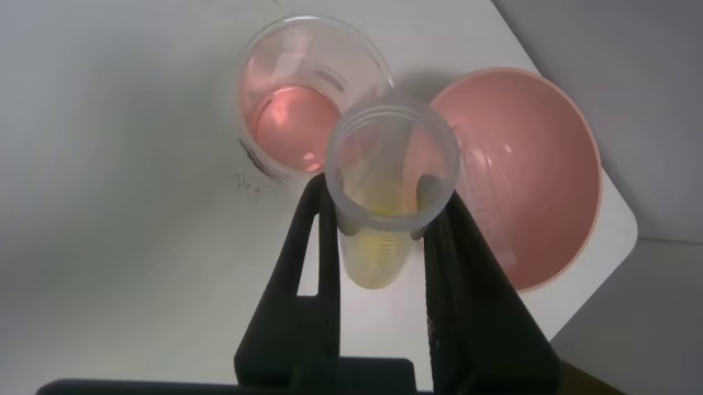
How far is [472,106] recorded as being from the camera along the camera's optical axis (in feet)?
0.87

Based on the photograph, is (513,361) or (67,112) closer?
(513,361)

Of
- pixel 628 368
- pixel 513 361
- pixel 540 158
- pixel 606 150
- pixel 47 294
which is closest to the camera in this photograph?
pixel 513 361

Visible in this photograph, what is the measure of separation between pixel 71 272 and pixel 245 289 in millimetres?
115

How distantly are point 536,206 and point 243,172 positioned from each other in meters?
0.23

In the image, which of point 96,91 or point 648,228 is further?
point 648,228

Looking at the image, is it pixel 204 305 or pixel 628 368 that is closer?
pixel 204 305

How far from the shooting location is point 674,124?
0.27 meters

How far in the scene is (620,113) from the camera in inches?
11.71

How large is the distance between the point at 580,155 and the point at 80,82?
358 mm

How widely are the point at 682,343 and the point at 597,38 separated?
0.40 meters

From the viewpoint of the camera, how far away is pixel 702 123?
0.25m

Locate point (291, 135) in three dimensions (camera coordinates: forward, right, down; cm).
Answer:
(27.3, -4.4, -5.0)

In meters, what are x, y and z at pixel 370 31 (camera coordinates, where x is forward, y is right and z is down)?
(0.293, 0.018, -0.140)

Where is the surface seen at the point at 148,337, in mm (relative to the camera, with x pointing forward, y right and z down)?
(251, -142, 97)

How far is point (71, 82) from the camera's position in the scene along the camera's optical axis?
24.1cm

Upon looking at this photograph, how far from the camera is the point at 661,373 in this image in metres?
0.51

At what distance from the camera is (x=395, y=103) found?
0.10 meters

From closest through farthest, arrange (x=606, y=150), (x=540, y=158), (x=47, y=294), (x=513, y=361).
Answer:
(x=513, y=361) < (x=47, y=294) < (x=540, y=158) < (x=606, y=150)

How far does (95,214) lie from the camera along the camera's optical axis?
0.24 m

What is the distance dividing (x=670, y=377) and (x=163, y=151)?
27.27 inches

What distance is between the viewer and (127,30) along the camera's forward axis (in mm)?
249

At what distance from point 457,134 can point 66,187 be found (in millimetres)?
287
